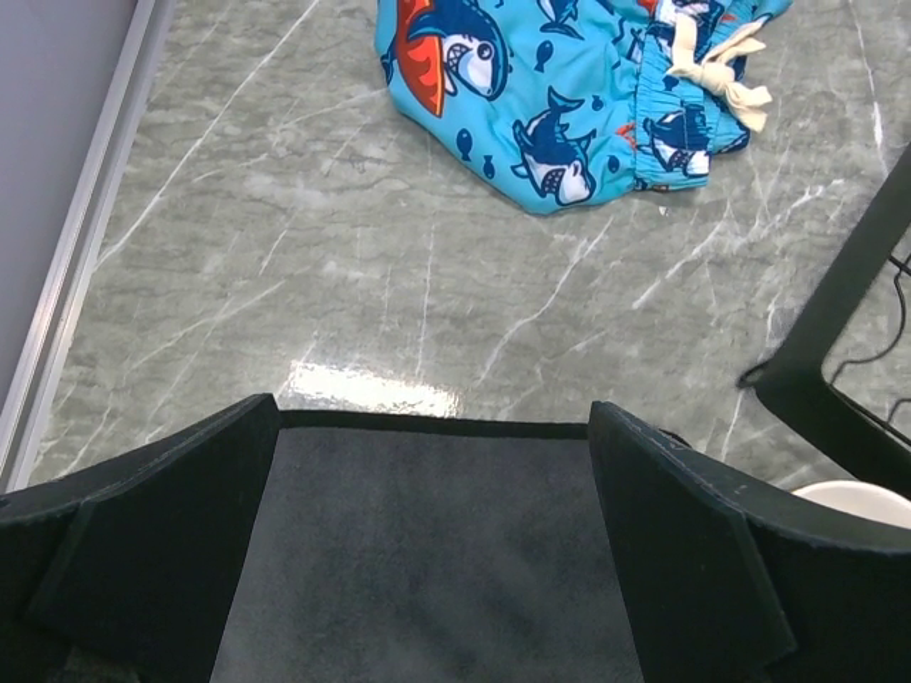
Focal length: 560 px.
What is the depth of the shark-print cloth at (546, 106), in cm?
33.0
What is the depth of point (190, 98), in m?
0.337
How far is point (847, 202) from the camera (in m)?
0.352
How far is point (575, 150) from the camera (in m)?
0.314
